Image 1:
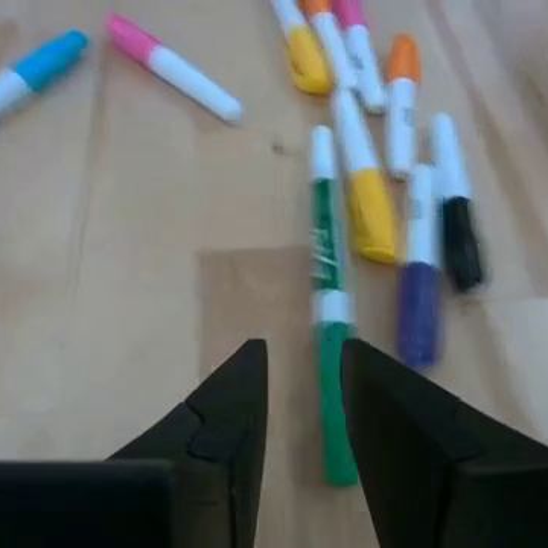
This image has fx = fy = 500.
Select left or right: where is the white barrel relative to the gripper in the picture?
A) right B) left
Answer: B)
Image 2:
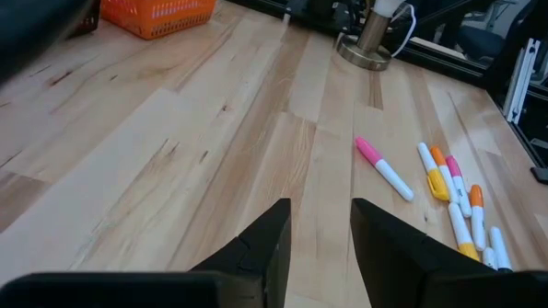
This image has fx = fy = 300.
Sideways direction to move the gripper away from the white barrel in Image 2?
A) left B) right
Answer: A)
